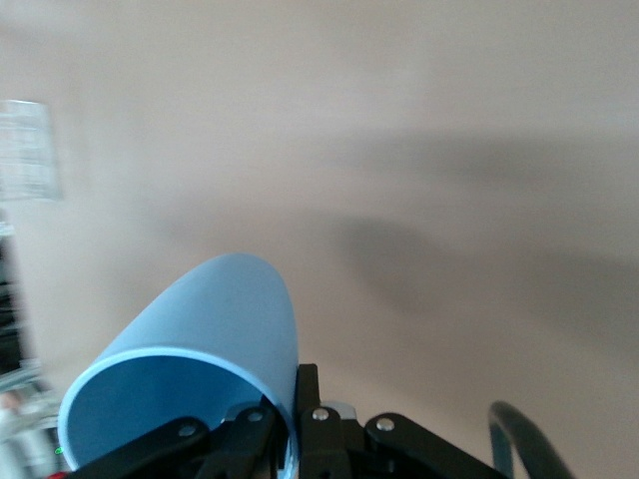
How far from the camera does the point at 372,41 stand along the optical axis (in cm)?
35.4

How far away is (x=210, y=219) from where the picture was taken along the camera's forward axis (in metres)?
0.562

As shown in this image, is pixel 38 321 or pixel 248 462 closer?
pixel 248 462

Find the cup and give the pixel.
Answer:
(195, 360)

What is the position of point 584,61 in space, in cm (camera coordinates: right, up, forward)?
(17.9, 12.3, 26.1)

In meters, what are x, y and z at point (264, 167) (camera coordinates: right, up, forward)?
(-0.071, 0.091, 0.473)

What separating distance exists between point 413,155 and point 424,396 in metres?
0.241

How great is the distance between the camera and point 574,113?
270mm

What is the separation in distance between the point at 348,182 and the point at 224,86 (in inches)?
8.82

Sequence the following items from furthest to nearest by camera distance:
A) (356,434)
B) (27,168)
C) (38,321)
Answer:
1. (38,321)
2. (27,168)
3. (356,434)

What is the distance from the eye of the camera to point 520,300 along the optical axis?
316mm

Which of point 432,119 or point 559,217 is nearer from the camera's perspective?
point 559,217

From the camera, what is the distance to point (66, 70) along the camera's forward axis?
0.775 m

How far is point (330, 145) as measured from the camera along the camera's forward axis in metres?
0.406

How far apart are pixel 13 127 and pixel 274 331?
3.961 feet

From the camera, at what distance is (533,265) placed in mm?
305

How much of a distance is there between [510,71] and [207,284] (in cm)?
27.3

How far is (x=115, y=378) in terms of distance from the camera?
152 mm
